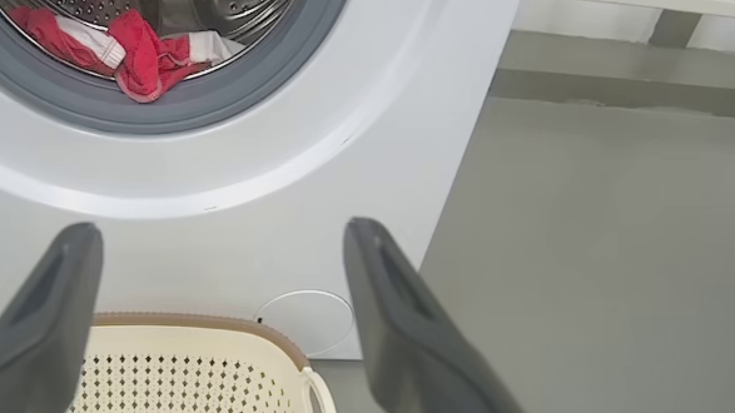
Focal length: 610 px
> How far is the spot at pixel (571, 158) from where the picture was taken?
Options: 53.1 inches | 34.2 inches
53.1 inches
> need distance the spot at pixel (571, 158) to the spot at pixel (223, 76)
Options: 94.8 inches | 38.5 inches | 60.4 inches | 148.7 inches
38.5 inches
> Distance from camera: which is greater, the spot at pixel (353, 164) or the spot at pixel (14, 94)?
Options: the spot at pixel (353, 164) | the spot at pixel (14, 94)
the spot at pixel (353, 164)
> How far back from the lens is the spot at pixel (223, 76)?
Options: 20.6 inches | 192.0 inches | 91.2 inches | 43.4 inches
20.6 inches
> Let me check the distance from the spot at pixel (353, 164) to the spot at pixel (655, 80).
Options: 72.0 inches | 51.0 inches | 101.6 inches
51.0 inches
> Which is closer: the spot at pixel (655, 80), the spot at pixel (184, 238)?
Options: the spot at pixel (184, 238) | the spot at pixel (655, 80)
the spot at pixel (184, 238)
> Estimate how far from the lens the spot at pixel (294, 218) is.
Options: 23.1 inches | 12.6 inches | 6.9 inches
23.1 inches
